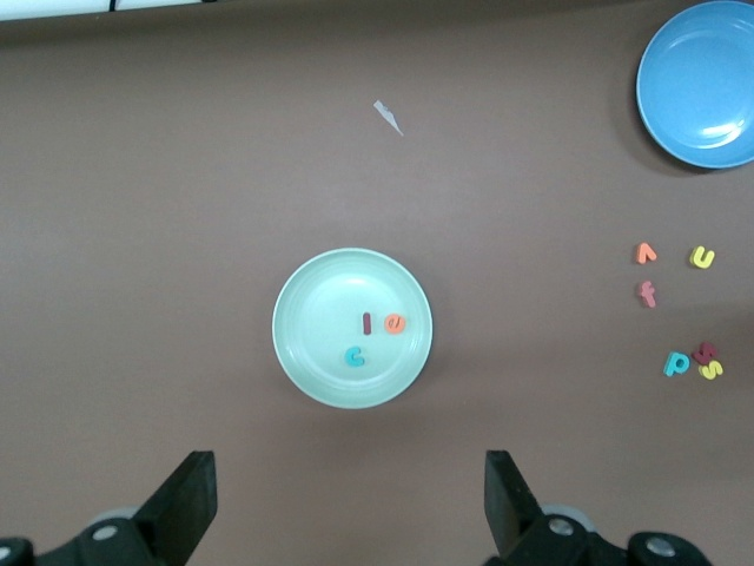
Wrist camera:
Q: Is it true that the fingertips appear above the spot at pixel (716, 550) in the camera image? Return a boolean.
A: True.
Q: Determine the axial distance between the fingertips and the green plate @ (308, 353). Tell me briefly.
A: Looks like 16.1in.
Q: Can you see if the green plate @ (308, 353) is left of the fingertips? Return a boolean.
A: true
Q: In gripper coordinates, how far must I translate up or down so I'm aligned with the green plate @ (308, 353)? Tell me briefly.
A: Move 2.2in down.
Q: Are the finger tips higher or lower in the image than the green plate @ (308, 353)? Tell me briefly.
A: In the image, the finger tips appear lower than the green plate @ (308, 353).
